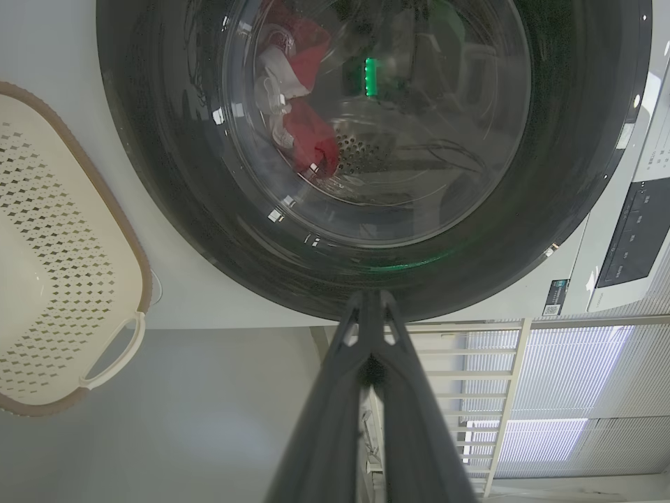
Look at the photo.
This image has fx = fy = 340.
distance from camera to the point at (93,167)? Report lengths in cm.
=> 42.8 cm
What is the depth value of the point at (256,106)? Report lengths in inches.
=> 16.0 in
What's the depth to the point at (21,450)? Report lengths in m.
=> 0.450 m
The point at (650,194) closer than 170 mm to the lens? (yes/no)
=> No
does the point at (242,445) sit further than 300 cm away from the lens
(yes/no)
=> No
